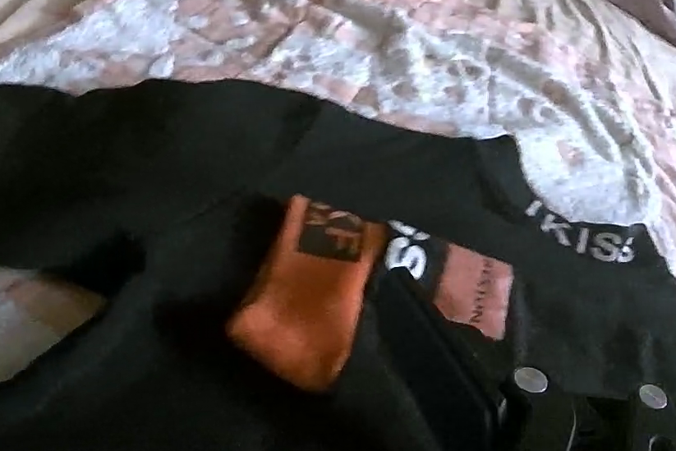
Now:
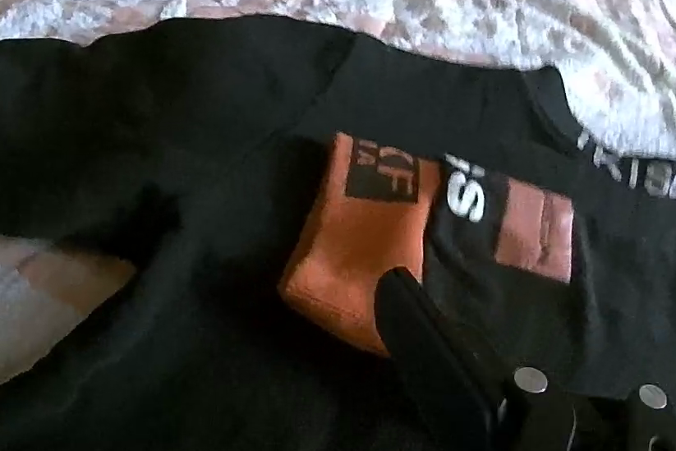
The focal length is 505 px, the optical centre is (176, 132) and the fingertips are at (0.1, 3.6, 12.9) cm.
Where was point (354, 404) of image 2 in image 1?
[286, 430]
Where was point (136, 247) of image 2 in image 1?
[105, 282]
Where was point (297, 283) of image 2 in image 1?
[243, 324]
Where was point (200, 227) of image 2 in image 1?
[162, 269]
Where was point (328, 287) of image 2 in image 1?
[270, 330]
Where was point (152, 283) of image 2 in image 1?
[117, 314]
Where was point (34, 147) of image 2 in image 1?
[23, 185]
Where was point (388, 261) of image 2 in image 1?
[330, 309]
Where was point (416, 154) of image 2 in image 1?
[365, 217]
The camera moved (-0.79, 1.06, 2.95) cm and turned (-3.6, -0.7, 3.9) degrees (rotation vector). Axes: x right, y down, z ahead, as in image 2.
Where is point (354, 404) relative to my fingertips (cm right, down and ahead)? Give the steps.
In image 1: (286, 430)
Lens distortion: too large to triangulate
Depth by eye ≈ 14.0 cm
Right of the camera ≈ 5.8 cm
Down from the camera ≈ 8.9 cm
Offset = (right, down, depth) - fingertips = (5.8, 8.9, 14.0) - (0.1, 3.6, 12.9) = (5.7, 5.3, 1.1) cm
Between the fingers? no
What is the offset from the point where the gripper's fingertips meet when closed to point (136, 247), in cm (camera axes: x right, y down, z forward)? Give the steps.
In image 1: (105, 282)
Lens distortion: too large to triangulate
Depth by eye ≈ 18.2 cm
Right of the camera = (x - centre x) * depth / focal length = (136 - 176) * 18.2 / 505 = -1.4 cm
Down from the camera = (y - centre y) * depth / focal length = (247 - 132) * 18.2 / 505 = 4.1 cm
Offset = (right, down, depth) - fingertips = (-1.4, 4.1, 18.2) - (0.1, 3.6, 12.9) = (-1.5, 0.5, 5.3) cm
Between the fingers? no
